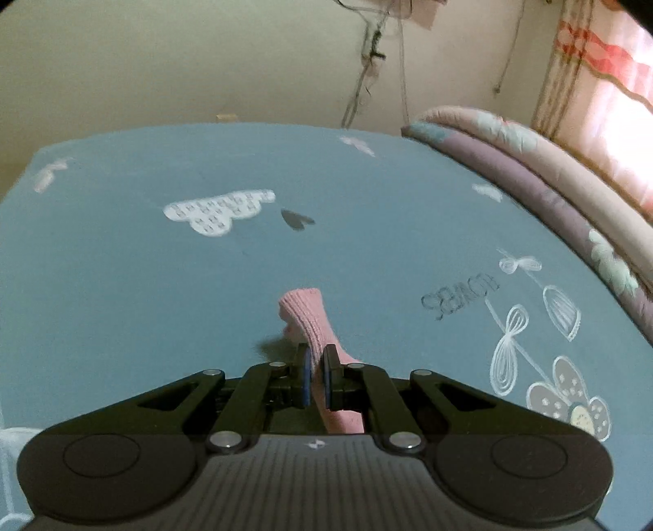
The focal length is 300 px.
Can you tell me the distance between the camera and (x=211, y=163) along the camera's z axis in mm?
413

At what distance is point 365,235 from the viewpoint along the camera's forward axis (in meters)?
0.349

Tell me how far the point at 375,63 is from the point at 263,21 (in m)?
0.544

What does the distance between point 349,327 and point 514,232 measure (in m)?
0.436

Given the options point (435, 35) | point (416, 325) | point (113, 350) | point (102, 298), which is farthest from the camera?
point (435, 35)

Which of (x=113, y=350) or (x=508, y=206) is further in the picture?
(x=508, y=206)

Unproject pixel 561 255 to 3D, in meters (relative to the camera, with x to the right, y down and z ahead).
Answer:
(0.514, -0.053, 0.488)

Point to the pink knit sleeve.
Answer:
[304, 317]

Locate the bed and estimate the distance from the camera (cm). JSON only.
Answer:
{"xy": [123, 286], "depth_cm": 22.2}

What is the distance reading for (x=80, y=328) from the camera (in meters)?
0.182

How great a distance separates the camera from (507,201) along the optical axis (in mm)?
616

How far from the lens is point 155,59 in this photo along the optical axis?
2.341 feet

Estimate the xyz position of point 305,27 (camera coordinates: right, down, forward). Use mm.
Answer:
(-49, -958, 853)

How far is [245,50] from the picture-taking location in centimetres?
83.6

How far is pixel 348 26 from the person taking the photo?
909 mm

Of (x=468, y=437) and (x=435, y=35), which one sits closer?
(x=468, y=437)

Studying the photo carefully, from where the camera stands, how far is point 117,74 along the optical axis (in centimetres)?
67.8

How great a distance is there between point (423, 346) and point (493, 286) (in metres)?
0.165

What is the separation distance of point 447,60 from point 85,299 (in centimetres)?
182.7
